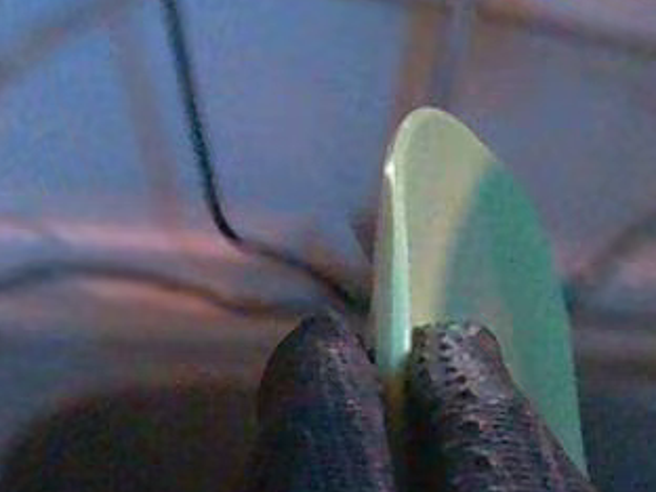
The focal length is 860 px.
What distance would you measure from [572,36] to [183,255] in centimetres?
27.0

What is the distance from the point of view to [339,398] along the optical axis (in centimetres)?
7.1

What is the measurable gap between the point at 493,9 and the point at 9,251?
306mm

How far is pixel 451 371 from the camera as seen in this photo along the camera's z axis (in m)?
0.08

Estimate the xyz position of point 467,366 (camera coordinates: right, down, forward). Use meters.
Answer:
(0.014, 0.012, 0.082)

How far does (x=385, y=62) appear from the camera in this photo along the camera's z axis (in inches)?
19.86

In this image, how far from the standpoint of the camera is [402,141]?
0.14 metres

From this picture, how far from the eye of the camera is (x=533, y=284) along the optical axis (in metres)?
0.20

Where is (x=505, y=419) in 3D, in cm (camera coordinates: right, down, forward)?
(1.5, 1.5, 7.3)

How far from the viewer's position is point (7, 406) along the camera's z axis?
36.4 centimetres

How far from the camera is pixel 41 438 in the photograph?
1.185ft

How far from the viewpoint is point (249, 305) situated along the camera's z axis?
0.50 m

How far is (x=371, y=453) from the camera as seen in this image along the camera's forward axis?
0.215 ft

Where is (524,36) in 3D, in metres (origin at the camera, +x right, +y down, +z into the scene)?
(0.119, -0.125, 0.525)

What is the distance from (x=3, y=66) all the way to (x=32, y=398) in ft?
0.57

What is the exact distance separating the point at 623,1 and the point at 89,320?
358 mm
